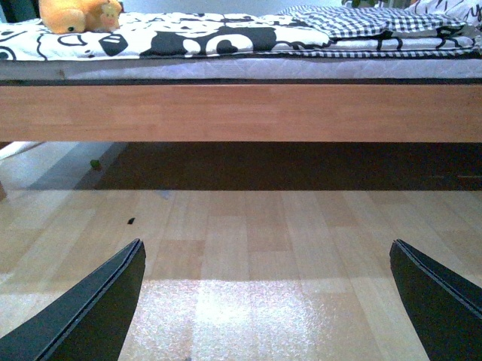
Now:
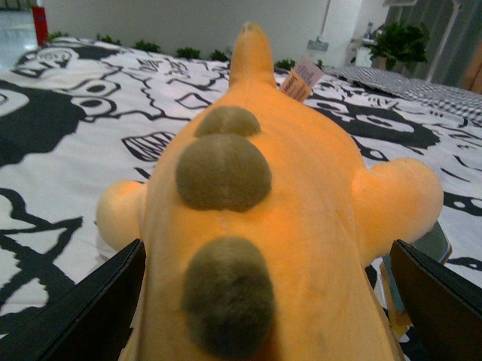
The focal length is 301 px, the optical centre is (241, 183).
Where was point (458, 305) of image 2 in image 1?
on the gripper
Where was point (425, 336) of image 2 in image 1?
on the gripper
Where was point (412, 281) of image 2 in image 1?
on the gripper
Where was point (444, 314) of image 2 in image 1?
on the gripper
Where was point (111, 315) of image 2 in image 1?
on the gripper
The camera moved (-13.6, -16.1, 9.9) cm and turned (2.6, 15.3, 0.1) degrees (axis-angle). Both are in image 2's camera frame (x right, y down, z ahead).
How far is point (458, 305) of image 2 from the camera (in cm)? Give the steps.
Same point in image 1: it moves with the camera, so can't triangulate
Depth ≈ 7.3 cm
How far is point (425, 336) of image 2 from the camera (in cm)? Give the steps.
Same point in image 1: it moves with the camera, so can't triangulate
Depth ≈ 8.6 cm
